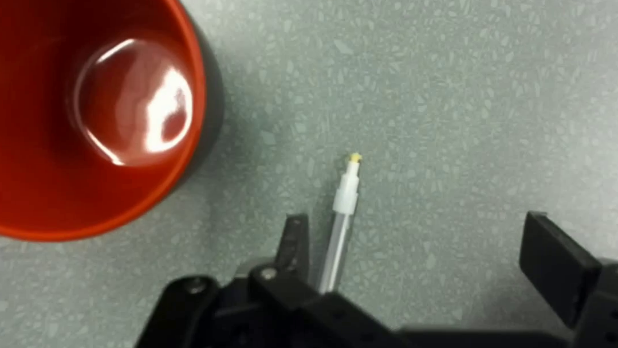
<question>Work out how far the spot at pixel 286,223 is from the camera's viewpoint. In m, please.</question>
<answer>The spot at pixel 286,223 sits about 0.150 metres away.</answer>
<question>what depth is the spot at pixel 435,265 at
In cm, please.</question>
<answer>The camera is 21.8 centimetres from the spot at pixel 435,265.</answer>
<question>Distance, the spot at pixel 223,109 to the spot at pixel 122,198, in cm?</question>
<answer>Straight line: 6.1 centimetres.</answer>
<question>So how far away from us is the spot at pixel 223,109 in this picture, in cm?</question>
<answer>I'd say 19.6 centimetres.</answer>
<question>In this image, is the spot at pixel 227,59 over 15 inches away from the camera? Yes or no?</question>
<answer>No.</answer>
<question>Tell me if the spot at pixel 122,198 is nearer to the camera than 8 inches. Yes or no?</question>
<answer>Yes.</answer>
